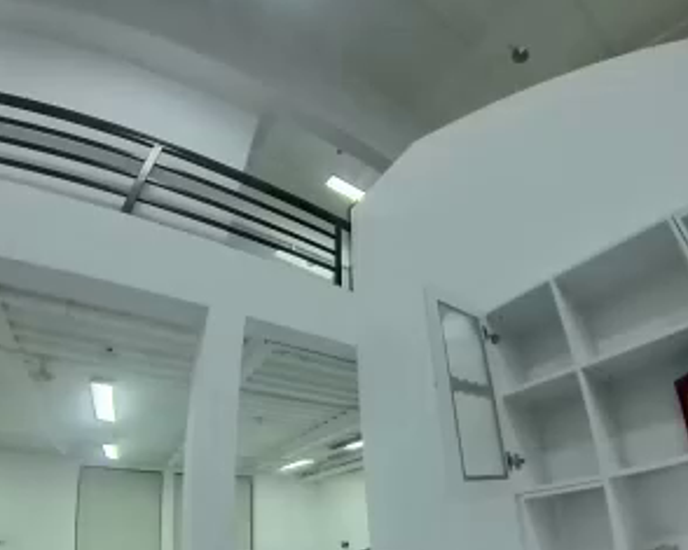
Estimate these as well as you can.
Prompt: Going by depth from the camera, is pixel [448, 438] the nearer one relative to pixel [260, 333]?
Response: Yes.

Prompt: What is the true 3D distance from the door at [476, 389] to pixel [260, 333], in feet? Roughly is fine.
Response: 5 ft.

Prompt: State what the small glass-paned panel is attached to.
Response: The white shelving unit, by hinges

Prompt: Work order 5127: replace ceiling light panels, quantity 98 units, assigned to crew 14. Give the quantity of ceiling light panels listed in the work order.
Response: 98 units

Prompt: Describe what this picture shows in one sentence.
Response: A tilted upward view of a white indoor space with a dark-railed balcony on the left, lit rooms beneath it, and an open cabinet with compartments on the right.

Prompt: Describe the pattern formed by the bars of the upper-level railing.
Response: Parallel dark lengthwise bars

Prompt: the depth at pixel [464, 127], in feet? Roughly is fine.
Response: 7 ft.

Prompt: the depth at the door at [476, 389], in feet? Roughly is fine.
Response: 3 ft.

